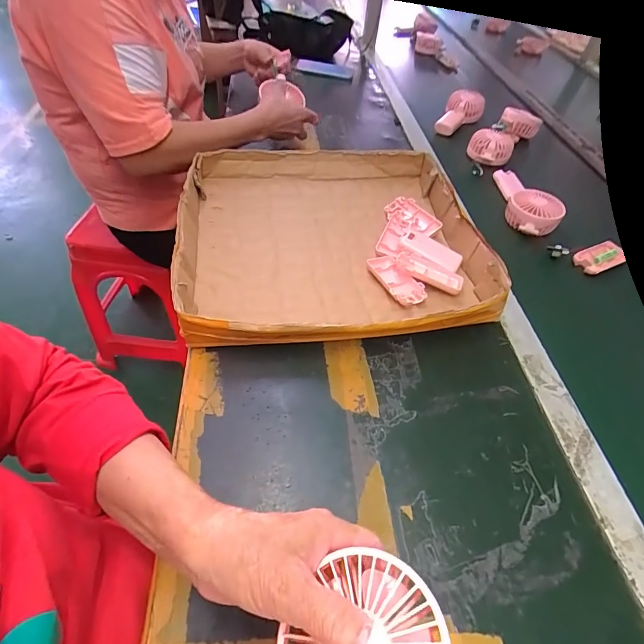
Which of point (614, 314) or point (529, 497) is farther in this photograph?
point (614, 314)

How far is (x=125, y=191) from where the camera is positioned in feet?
2.429

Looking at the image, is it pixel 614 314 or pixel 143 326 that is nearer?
pixel 614 314

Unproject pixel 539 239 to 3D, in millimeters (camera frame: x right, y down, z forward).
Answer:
(362, -137, 642)

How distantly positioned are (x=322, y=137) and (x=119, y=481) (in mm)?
725

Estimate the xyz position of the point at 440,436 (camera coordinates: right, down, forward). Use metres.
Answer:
(0.125, 0.121, 0.408)

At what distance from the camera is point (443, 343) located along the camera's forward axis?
487mm

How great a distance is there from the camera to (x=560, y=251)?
23.70 inches

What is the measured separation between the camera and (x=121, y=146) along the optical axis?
1.900 feet

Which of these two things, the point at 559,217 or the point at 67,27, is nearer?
the point at 67,27

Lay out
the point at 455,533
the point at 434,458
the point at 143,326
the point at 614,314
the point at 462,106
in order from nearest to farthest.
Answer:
the point at 455,533 < the point at 434,458 < the point at 614,314 < the point at 462,106 < the point at 143,326

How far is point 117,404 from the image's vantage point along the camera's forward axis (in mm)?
293

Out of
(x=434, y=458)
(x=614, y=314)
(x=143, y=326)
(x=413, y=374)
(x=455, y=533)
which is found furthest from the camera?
(x=143, y=326)

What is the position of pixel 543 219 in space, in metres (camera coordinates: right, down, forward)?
(0.357, -0.165, 0.623)

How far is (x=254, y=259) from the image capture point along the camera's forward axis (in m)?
0.544

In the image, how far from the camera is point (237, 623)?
0.290 m

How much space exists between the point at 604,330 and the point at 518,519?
398 mm

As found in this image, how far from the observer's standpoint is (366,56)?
1191 mm

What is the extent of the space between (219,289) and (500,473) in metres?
0.384

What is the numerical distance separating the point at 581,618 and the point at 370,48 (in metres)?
1.377

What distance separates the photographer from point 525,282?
24.80 inches

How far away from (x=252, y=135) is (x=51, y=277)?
138.8 centimetres

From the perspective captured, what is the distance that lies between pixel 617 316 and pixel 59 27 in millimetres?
889
